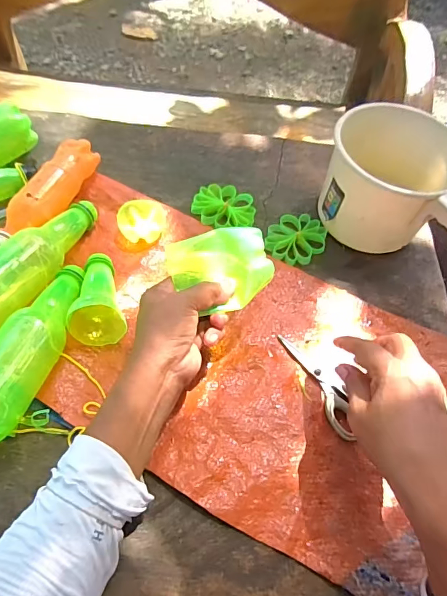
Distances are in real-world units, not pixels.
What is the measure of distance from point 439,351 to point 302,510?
228mm

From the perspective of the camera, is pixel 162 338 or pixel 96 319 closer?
pixel 162 338

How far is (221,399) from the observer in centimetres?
39.0

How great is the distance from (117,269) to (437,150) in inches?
15.88

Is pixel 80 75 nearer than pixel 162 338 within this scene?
No

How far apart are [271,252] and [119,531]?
350 mm

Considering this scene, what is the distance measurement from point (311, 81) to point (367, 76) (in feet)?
3.34

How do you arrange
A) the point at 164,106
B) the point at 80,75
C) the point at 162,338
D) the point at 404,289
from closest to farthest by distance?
the point at 162,338 → the point at 404,289 → the point at 164,106 → the point at 80,75

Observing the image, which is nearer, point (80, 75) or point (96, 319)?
point (96, 319)

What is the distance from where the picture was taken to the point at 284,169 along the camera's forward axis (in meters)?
0.62

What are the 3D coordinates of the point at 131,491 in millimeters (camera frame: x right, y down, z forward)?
(-69, 145, 288)

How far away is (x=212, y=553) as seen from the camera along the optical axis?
12.32 inches

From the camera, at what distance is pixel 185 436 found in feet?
1.20

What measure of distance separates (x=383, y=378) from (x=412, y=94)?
0.88 meters

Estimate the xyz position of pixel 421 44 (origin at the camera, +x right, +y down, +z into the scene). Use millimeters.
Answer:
(427, -536, 1020)

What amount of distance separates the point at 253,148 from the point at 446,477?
51.1 centimetres

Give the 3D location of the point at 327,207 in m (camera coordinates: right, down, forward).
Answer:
(0.125, -0.104, 0.532)

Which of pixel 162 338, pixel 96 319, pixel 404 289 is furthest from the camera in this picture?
pixel 404 289

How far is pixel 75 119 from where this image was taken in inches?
25.07

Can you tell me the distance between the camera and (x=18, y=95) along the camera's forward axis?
46.44 inches

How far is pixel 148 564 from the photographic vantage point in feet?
0.99

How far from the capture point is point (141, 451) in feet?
1.02

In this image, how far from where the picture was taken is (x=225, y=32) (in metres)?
2.38
